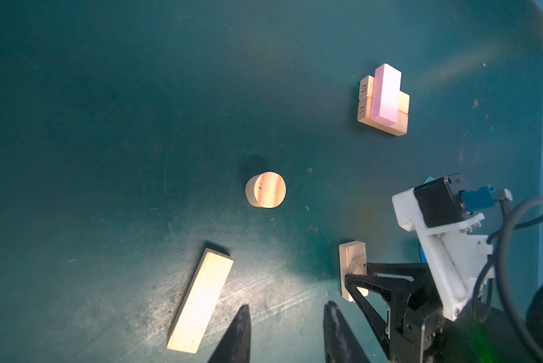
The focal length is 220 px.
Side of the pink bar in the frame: right.
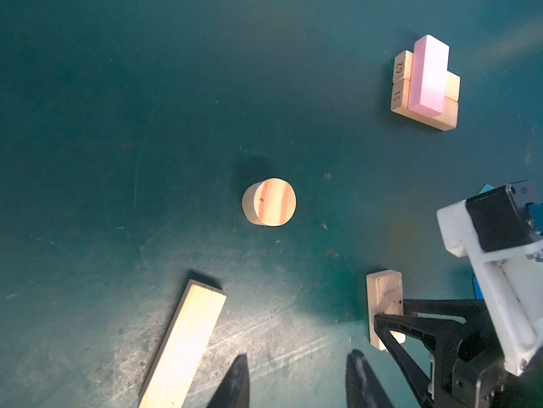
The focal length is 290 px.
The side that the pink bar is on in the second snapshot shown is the right.
